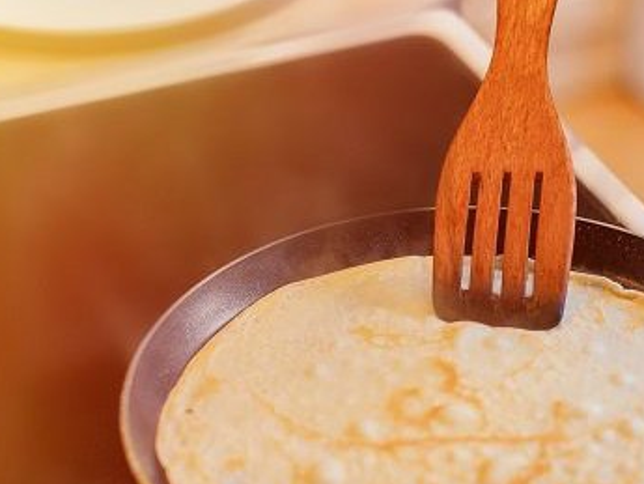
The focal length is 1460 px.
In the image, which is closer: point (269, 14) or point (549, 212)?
point (549, 212)

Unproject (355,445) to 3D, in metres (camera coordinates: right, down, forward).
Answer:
(0.02, 0.10, 0.70)

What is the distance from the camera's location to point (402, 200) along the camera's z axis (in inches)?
35.5

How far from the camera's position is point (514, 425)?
2.30ft

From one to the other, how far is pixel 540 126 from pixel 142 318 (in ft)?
0.81

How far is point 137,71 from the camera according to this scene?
3.36 feet

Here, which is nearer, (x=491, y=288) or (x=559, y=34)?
(x=491, y=288)

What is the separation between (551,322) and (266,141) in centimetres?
28

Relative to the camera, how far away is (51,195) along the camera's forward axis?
93 centimetres

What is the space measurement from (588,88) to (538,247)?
6.63 feet

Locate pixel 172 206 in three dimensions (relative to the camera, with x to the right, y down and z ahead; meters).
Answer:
(-0.09, -0.02, 0.92)

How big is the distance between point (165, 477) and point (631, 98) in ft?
7.10

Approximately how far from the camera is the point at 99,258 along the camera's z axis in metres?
0.87

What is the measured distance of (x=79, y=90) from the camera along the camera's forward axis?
1011mm

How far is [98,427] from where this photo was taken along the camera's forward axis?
0.74 metres

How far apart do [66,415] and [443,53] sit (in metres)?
0.41

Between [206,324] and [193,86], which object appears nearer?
[206,324]

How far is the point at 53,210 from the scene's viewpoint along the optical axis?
0.92 meters

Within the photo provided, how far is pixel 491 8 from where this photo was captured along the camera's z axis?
8.11 feet

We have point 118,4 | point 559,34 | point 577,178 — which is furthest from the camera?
point 559,34

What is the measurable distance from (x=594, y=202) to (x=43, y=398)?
1.09ft

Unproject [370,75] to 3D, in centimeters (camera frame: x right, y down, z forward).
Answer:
(3, -12, 102)

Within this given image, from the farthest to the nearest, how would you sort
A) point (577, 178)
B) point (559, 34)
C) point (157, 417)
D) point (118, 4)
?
point (559, 34), point (118, 4), point (577, 178), point (157, 417)
